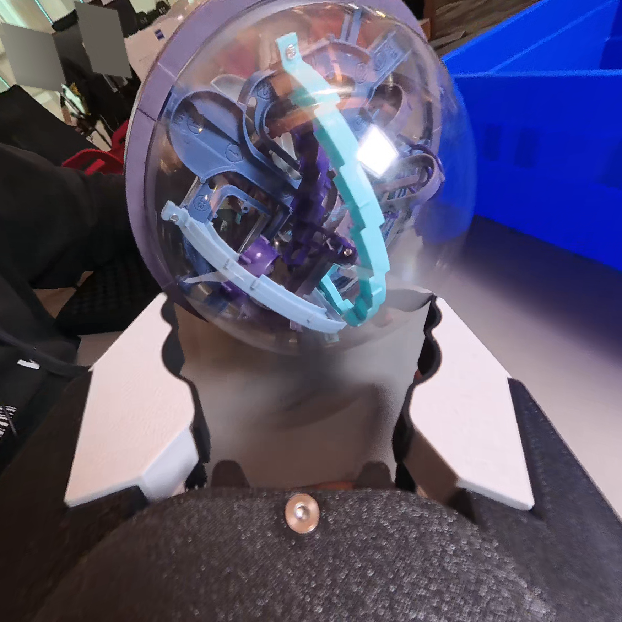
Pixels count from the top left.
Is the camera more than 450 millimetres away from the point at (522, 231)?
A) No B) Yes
A
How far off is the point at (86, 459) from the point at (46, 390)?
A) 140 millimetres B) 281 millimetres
B
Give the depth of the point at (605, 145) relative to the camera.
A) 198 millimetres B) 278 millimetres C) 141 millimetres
C
